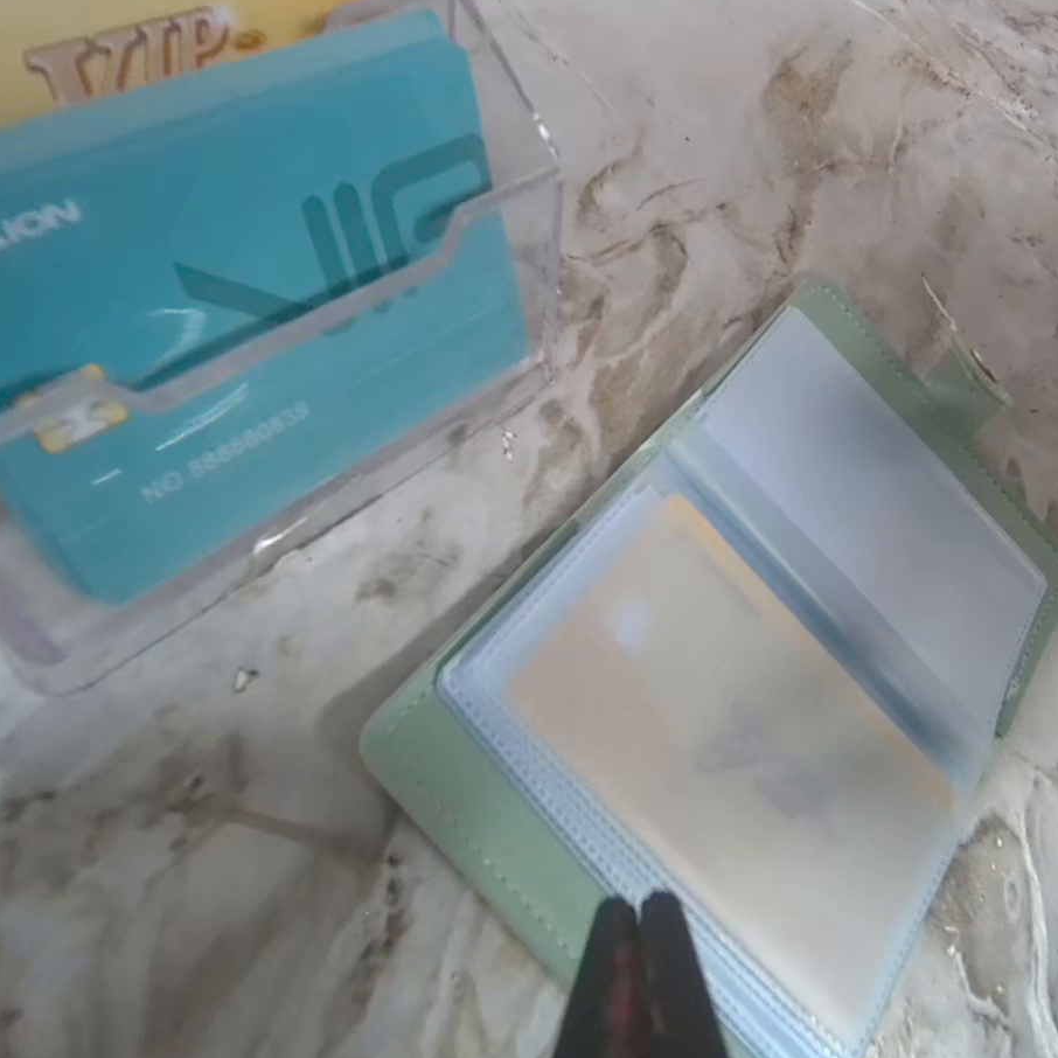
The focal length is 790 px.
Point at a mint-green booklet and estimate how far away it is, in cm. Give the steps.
Pixel: (716, 714)
Opposite edges: (593, 497), (952, 849)
Span in the image = sqrt((952 - 593)**2 + (849 - 497)**2) = 503 px
Physical span ~ 9.9 cm
Distance = focal length * physical span / span in the image = 790 * 9.9 / 503 = 15.5 cm
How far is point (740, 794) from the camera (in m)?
0.149
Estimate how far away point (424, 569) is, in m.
0.149
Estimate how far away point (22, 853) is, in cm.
11.3
